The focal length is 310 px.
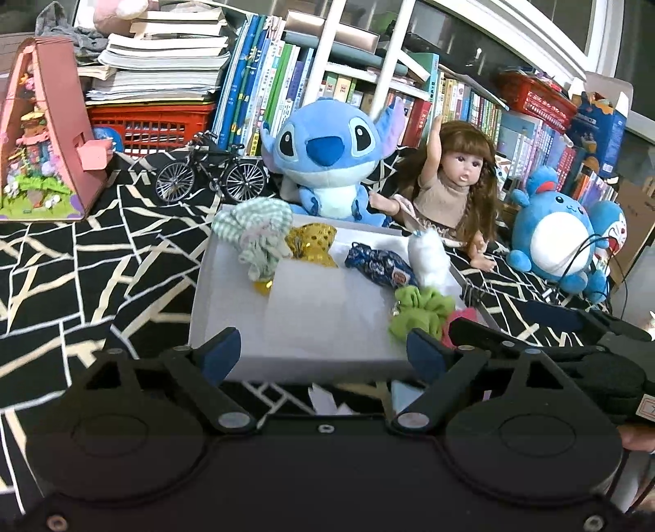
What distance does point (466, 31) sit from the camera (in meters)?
0.617

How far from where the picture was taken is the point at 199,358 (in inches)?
3.67

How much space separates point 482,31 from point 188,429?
0.931 meters

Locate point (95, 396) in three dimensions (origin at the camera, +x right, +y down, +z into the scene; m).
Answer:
(-0.057, 0.035, 0.054)

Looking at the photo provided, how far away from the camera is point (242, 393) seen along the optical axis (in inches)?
8.00

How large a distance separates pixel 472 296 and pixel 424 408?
1.039 ft

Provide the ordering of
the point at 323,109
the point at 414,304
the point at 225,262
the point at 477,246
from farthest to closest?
the point at 477,246, the point at 323,109, the point at 225,262, the point at 414,304

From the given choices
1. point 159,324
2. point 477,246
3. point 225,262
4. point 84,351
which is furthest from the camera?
point 477,246

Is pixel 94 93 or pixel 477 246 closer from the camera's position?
pixel 94 93

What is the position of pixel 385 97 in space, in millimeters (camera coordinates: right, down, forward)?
(99, -268, 453)

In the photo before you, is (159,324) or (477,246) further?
(477,246)

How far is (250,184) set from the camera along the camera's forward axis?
46.0 cm

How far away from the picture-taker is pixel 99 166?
0.311m

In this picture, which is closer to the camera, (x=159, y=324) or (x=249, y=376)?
(x=249, y=376)

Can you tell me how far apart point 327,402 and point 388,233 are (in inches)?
11.37

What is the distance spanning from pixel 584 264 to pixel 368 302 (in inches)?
20.28

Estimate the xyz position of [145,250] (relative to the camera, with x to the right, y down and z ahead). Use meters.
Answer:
(-0.200, -0.009, 0.297)

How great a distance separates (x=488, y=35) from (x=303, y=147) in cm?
68.5

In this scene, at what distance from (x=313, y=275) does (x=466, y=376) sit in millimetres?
175

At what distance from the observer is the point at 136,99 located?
33.3 centimetres

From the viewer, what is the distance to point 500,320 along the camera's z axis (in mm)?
369

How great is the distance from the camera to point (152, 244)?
31.1cm

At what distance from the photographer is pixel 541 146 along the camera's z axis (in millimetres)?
585
